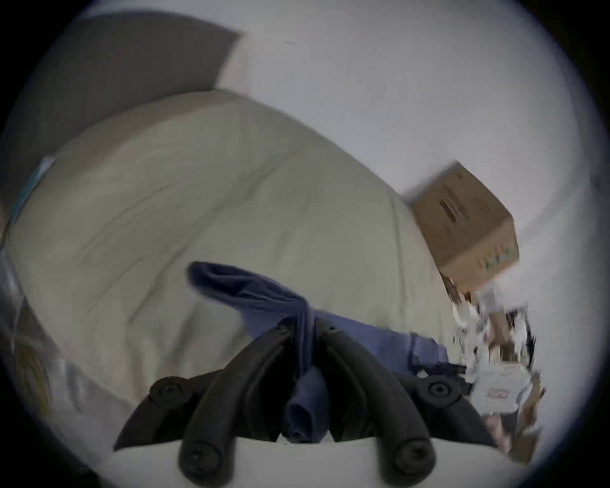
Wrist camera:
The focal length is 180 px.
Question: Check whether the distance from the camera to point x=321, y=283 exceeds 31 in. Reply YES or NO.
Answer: NO.

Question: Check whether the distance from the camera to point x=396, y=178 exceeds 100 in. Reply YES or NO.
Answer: NO.

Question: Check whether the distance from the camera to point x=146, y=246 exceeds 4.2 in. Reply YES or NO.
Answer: YES.

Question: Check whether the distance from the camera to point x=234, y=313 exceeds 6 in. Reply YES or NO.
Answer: YES.

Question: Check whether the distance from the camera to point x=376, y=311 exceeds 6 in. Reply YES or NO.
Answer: YES.

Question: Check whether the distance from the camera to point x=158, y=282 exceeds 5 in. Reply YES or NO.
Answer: YES.

